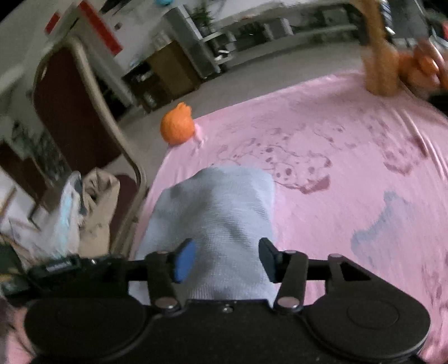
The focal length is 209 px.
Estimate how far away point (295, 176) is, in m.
0.32
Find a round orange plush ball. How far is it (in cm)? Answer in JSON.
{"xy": [177, 128], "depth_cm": 51.2}
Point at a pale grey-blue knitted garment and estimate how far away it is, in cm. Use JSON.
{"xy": [218, 213], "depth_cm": 23.5}
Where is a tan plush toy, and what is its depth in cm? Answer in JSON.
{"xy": [381, 67], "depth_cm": 28.3}
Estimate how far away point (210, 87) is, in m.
1.95
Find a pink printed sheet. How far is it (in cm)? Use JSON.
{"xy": [350, 157], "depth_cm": 29.2}
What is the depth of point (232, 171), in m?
0.29
